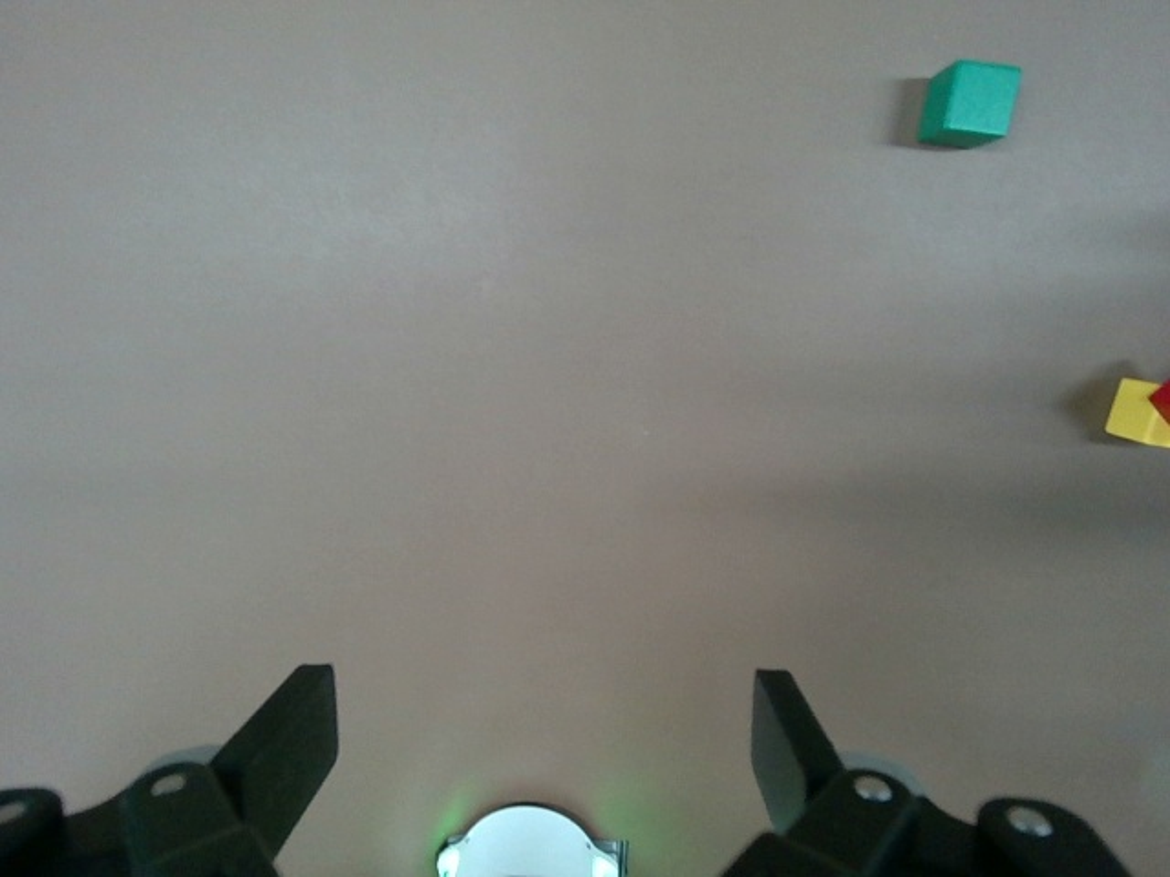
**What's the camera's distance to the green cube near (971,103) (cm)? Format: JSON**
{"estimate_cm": 53.6}

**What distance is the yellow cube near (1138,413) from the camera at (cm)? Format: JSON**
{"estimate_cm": 59.9}

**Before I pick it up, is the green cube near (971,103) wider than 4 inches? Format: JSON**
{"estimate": false}

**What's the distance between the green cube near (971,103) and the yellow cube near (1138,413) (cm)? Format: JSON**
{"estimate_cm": 30.0}

